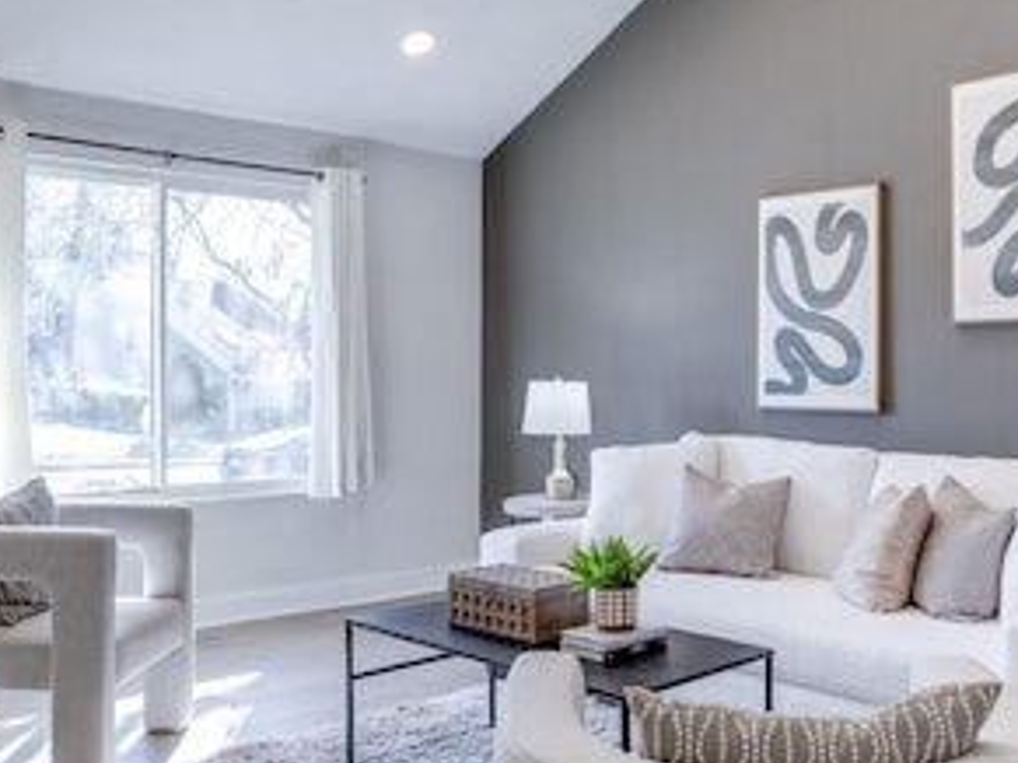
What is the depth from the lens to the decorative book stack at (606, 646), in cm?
305.4
